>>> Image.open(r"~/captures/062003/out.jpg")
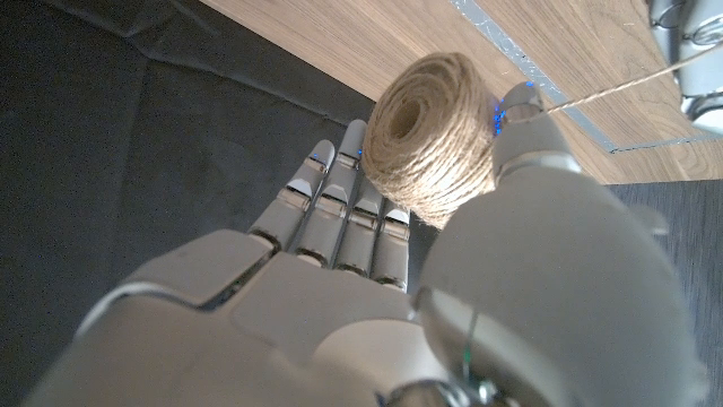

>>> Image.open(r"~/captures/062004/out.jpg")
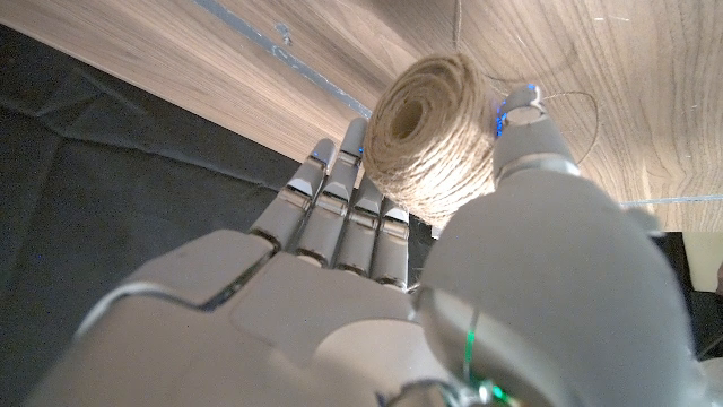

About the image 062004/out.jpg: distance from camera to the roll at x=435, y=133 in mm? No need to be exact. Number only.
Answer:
98
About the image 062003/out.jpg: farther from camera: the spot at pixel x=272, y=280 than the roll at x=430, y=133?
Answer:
No
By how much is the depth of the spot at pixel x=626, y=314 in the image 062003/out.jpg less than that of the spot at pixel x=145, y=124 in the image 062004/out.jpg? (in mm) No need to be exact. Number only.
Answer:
367
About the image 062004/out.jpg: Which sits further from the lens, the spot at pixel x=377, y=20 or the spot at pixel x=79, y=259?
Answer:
spot at pixel x=79, y=259
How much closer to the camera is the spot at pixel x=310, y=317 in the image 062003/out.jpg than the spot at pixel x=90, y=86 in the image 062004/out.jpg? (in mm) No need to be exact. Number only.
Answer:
314
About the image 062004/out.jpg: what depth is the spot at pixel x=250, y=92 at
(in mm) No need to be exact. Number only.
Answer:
365
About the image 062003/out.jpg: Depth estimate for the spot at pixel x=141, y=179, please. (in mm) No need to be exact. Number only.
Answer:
370
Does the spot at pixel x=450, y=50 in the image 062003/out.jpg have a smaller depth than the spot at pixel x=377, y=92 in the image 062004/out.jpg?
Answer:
No
